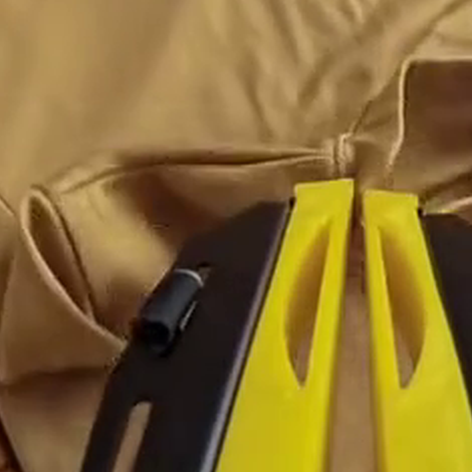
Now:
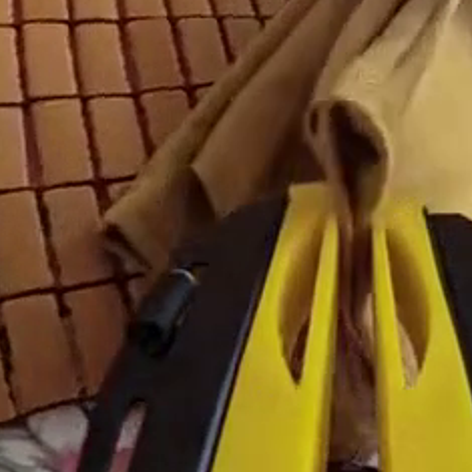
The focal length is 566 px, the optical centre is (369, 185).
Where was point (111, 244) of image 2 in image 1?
hidden
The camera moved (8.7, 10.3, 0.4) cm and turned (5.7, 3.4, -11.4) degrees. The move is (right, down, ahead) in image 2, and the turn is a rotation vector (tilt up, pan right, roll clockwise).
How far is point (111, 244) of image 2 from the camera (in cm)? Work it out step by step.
Match in image 1: hidden, so can't triangulate
Depth ≈ 19.7 cm
